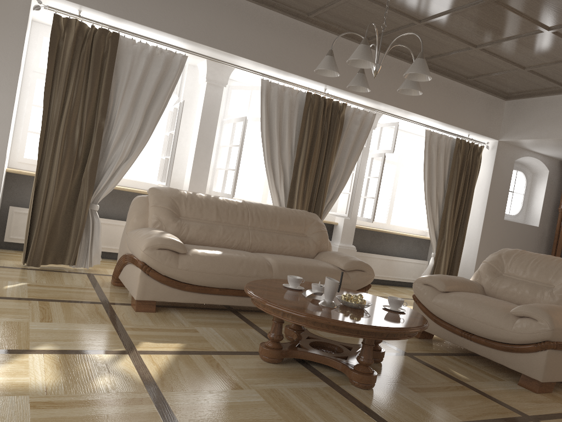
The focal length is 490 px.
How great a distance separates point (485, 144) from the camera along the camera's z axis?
6.91m

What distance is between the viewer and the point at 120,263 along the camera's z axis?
3.99 meters

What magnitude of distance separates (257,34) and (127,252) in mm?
2559

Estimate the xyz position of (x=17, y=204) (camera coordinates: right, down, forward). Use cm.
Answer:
(-264, -7, 488)

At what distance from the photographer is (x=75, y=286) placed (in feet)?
12.7

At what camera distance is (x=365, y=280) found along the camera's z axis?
4.33 metres

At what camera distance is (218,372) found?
2574 mm

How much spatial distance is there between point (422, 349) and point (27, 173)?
3925 millimetres

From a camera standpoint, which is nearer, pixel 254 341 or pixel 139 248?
pixel 254 341

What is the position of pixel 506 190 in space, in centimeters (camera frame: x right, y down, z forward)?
(321, -28, 692)

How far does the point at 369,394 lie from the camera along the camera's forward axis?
2643mm

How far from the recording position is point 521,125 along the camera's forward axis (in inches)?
254

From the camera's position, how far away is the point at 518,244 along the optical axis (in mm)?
7156

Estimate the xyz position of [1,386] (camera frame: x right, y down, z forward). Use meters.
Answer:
(-1.15, 0.72, 2.00)

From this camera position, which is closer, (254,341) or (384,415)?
(384,415)

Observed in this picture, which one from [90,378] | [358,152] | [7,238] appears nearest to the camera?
[90,378]

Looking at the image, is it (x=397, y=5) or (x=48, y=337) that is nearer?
(x=48, y=337)

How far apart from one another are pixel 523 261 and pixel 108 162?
3.82 m

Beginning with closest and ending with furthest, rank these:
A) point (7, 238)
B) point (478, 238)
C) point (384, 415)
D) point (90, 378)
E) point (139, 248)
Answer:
point (90, 378)
point (384, 415)
point (139, 248)
point (7, 238)
point (478, 238)

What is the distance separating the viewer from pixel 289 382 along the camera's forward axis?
2613 mm

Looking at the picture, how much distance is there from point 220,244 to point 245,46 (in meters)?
2.05

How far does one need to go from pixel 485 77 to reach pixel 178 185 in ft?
13.0

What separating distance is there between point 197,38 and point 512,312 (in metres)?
3.61
